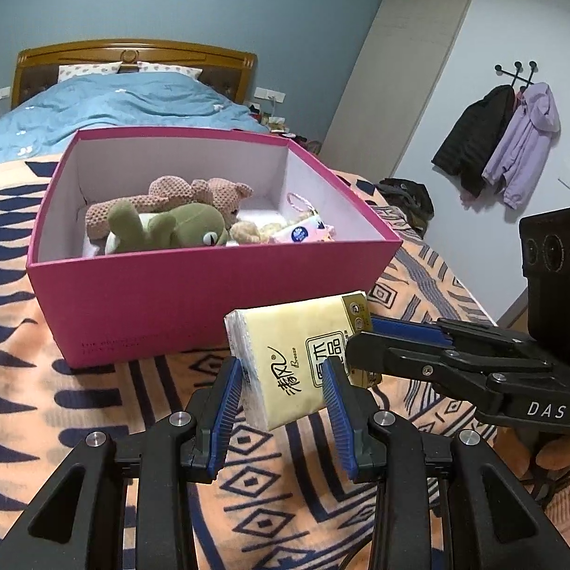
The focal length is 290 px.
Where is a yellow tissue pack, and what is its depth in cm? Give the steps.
Location: (298, 362)
Opposite edges: (294, 303), (315, 411)
Size in the image = sqrt((315 - 294)**2 + (411 - 303)**2) = 110 px
Real size ~ 4.9 cm
Depth = focal length * real size / size in the image = 290 * 4.9 / 110 = 12.9 cm
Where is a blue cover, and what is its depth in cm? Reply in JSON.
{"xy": [132, 106], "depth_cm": 102.9}
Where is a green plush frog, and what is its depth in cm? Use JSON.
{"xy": [169, 230], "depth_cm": 23.4}
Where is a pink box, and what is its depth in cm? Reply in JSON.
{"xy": [206, 289], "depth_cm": 17.8}
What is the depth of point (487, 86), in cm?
99.7
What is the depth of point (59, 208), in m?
0.18
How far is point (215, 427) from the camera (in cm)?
7.6
